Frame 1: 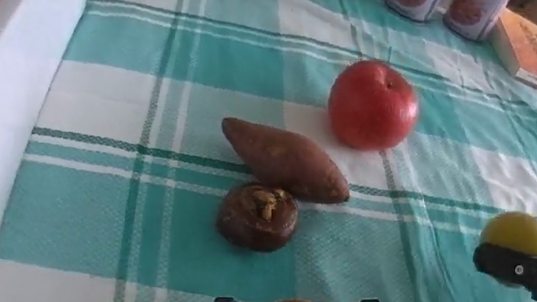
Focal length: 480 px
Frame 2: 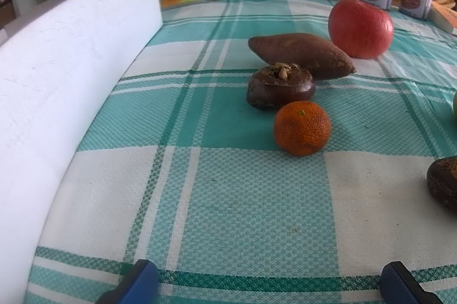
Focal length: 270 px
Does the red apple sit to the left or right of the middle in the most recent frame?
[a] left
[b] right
b

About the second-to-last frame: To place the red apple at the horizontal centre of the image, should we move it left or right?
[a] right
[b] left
b

